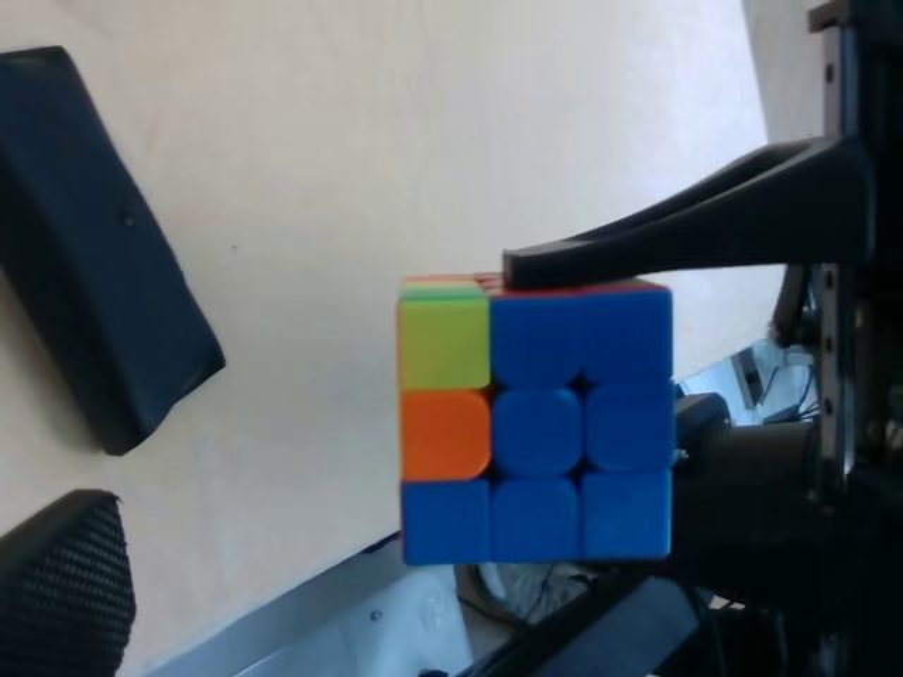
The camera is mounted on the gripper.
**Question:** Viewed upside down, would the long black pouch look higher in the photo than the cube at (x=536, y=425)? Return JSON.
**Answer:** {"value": "no"}

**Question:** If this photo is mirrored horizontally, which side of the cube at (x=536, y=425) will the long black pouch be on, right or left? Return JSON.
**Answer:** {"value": "right"}

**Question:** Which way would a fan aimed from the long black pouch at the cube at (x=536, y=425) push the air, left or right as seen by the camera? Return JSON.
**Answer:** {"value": "right"}

